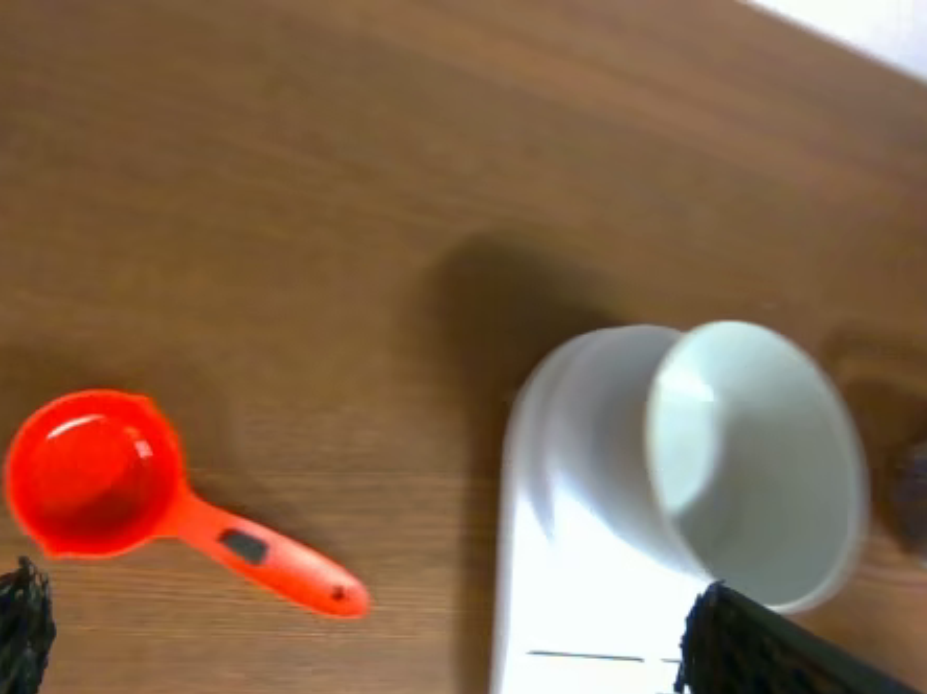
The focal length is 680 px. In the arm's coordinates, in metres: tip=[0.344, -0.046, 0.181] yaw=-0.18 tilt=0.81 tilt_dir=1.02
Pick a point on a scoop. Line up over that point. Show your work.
Scoop: pixel (101, 498)
Spot straight below the gripper: (202, 590)
Gap right in the image: about -0.042 m
Gap up in the image: about 0.034 m
Image right, in the arm's axes = (cos(yaw), sin(yaw)) = (cos(-0.18), sin(-0.18)) = (0.984, -0.179)
Image up, in the arm's axes = (-sin(yaw), cos(yaw)) = (0.179, 0.984)
Move = gap right * image right + gap up * image up = -0.042 * (0.984, -0.179) + 0.034 * (0.179, 0.984) = (-0.035, 0.041) m
Target = tip + move = (0.344, -0.046) + (-0.035, 0.041) = (0.309, -0.005) m
Distance to move = sqrt((-0.035)^2 + 0.041^2) = 0.054 m
Already lined up (within 0.02 m)? 0.054 >= 0.02, so no
